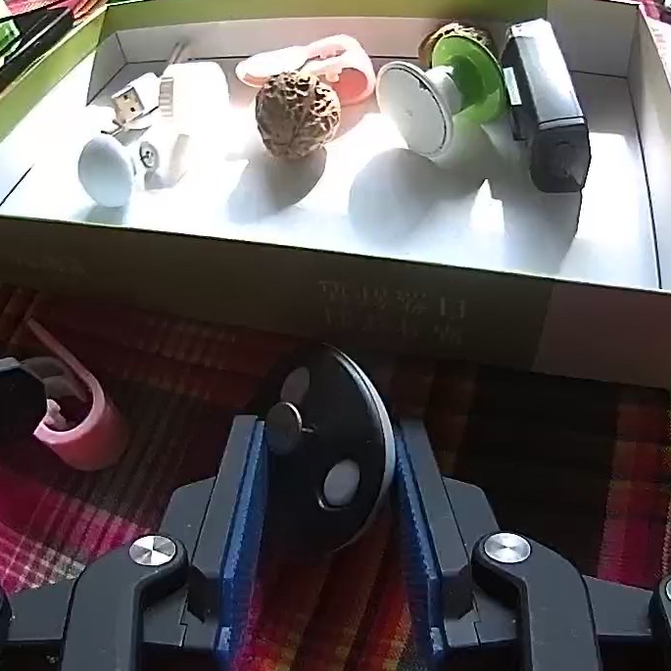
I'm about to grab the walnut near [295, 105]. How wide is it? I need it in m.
I'd estimate 0.03 m.
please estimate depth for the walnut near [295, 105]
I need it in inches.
Approximately 7 in.
